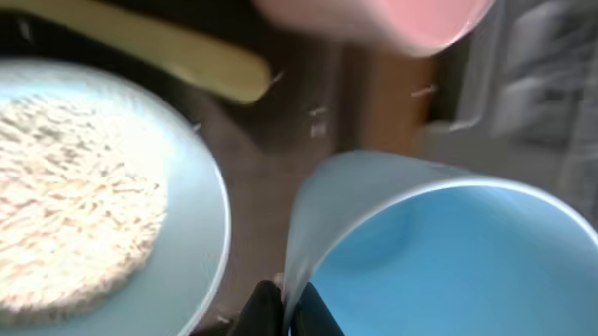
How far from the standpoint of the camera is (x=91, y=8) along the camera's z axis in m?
0.138

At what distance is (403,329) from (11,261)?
144 millimetres

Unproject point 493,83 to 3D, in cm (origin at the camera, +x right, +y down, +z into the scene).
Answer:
(11.8, -5.2, 24.0)

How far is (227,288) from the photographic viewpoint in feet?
0.708

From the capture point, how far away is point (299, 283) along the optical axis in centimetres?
8.2

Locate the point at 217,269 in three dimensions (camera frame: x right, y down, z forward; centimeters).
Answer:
(-3.3, 4.1, 15.6)

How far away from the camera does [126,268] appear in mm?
170

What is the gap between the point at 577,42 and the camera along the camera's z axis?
211 mm

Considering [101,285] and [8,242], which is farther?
[101,285]

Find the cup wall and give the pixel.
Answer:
(457, 288)

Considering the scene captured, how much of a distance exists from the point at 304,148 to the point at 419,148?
0.105 meters

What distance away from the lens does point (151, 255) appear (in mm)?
175

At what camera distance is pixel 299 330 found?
69mm

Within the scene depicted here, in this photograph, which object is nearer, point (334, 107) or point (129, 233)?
point (129, 233)

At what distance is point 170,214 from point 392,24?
119 millimetres

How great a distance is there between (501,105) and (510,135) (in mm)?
19

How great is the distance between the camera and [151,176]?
16.4 cm

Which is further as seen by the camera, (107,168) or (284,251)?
(284,251)

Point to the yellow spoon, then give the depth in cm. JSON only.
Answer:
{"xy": [134, 43], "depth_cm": 15.1}
